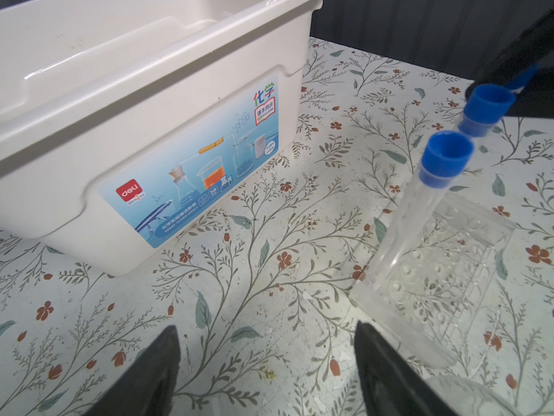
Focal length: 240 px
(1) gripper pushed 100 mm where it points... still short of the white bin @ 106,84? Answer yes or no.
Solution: no
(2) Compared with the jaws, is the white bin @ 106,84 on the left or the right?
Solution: left
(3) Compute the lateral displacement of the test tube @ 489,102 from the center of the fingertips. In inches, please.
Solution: right by 3.9 in
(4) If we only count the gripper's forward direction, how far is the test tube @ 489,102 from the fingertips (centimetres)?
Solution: about 5.1 cm
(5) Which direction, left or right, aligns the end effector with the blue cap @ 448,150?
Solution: right
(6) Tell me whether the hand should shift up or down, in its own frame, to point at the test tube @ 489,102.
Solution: up
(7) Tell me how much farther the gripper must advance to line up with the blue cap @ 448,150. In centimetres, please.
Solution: about 3.3 cm
